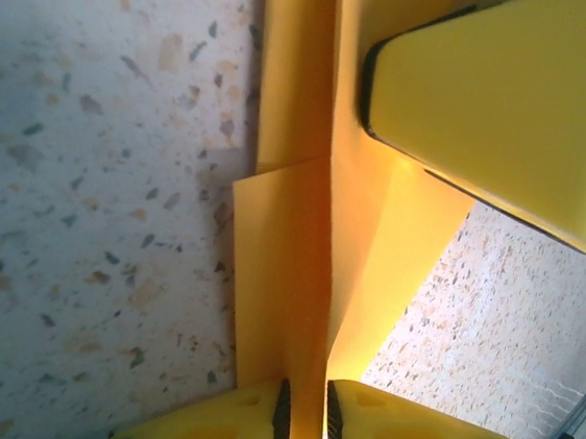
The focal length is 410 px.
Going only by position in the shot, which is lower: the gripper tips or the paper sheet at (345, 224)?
the gripper tips
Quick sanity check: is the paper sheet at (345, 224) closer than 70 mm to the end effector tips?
yes
